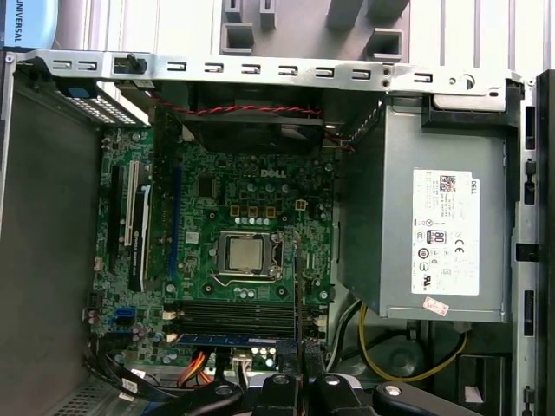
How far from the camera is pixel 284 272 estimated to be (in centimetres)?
35.3

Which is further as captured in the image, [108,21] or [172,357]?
[108,21]

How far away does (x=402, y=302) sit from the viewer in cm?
21.2

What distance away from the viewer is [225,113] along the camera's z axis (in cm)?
21.5

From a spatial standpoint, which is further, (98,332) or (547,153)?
(98,332)

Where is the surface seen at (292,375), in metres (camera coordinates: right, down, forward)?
(0.006, 0.055, 0.114)

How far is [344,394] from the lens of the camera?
100 millimetres

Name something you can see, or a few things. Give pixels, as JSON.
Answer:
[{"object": "ram", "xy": [297, 285]}]

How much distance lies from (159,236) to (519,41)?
0.445 metres

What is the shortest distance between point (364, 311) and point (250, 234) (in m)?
0.135

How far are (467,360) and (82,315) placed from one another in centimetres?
33.0

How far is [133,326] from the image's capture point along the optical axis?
0.345m

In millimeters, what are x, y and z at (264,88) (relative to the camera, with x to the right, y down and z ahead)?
(-7, -75, 210)

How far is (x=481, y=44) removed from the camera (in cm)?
38.7

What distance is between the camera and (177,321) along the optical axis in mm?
342

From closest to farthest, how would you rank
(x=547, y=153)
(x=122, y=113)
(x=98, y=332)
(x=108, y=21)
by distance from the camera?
(x=547, y=153) → (x=122, y=113) → (x=98, y=332) → (x=108, y=21)

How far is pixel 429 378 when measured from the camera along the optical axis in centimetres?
34.5

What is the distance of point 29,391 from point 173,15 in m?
0.395
